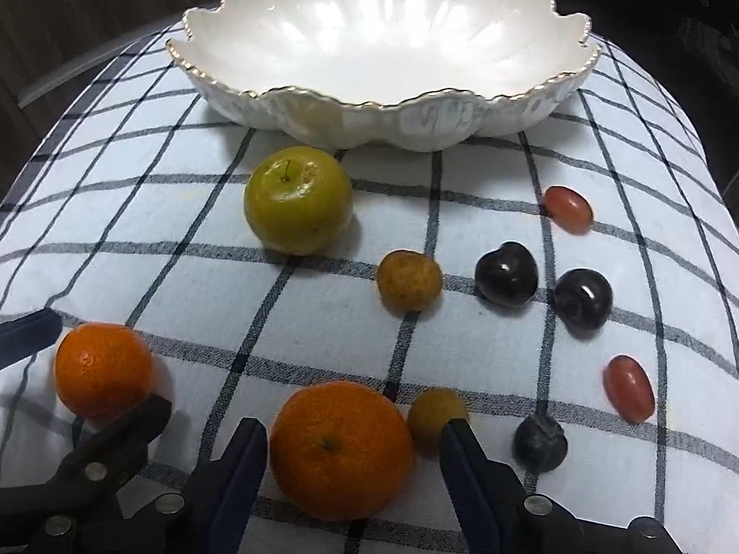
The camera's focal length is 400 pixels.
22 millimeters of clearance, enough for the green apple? no
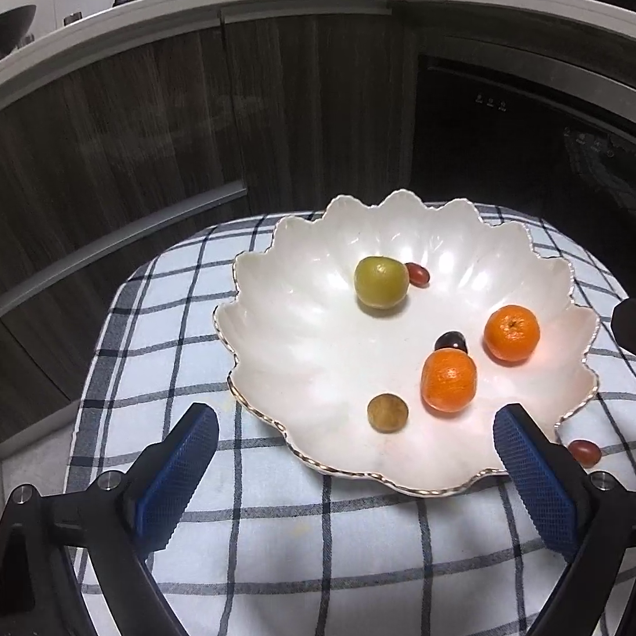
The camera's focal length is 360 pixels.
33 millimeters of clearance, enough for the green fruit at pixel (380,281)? no
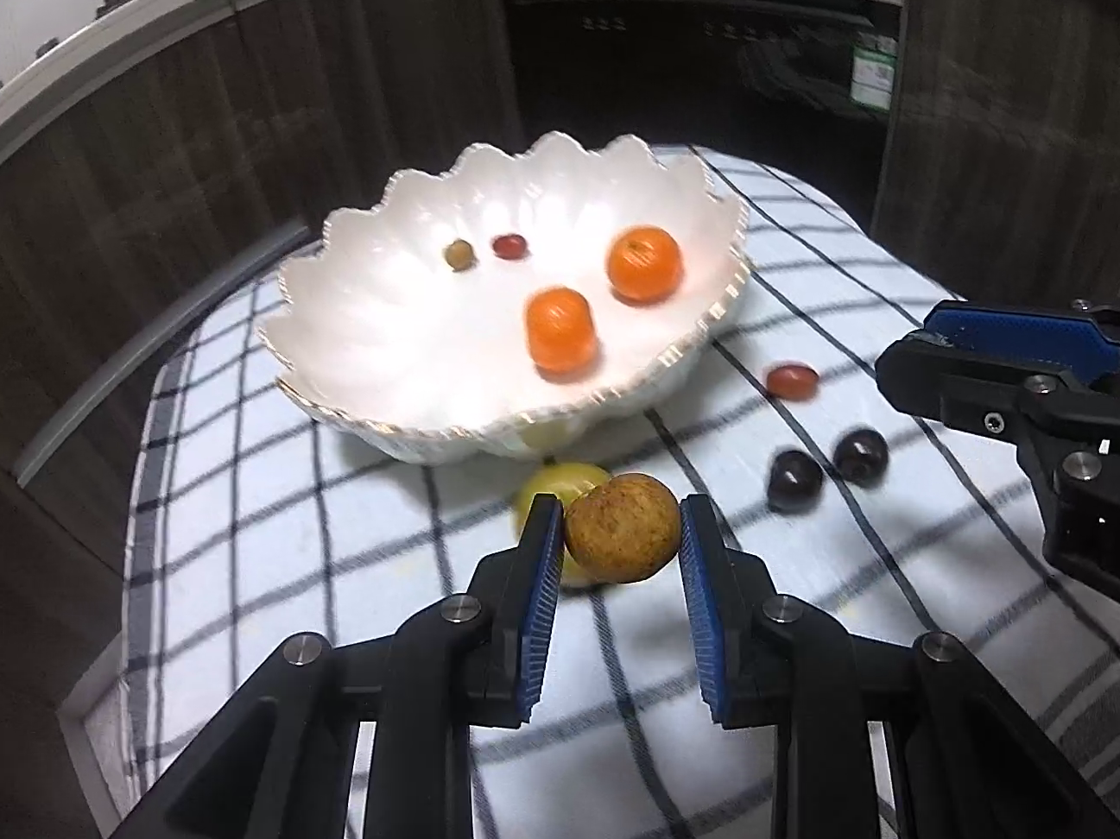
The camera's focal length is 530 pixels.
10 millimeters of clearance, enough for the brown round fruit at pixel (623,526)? no
